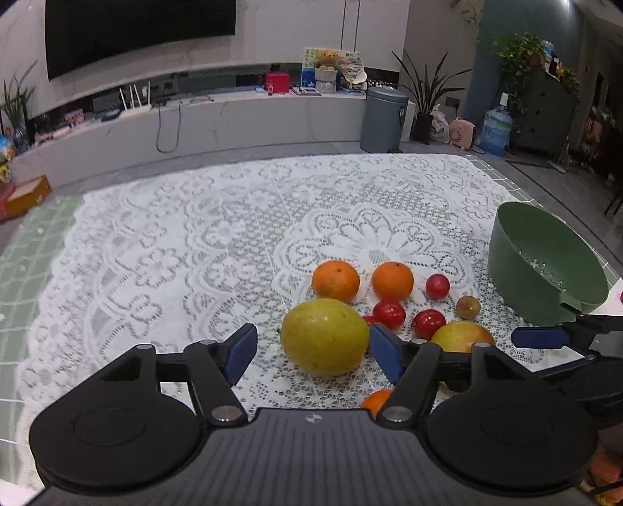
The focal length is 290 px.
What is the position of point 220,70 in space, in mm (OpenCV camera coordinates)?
(-583, -1200, 1487)

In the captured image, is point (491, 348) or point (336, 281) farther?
point (336, 281)

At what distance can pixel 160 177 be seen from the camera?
19.03 inches

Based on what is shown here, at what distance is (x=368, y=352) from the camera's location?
257 millimetres

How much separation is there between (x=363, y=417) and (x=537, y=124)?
10.974 feet

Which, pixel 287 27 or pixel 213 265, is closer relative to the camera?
pixel 213 265

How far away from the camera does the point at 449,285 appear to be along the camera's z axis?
30.0 cm

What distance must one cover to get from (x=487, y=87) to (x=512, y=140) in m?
0.560

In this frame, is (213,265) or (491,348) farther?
(213,265)

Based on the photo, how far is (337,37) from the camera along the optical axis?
1.498m

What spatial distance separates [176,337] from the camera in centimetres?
25.1

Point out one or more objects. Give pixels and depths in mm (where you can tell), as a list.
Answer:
- green-yellow mango (324, 337): 203 mm
- white lace cloth (156, 253)
- grey bin (384, 119): 1522 mm

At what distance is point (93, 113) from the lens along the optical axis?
1303 mm

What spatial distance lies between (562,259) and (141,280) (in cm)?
58.8

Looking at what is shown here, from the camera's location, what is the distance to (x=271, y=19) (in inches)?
51.21

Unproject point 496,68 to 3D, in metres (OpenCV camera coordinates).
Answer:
(1.689, -1.759, 1.829)

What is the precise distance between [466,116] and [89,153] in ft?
9.661

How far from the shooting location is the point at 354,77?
5.417ft
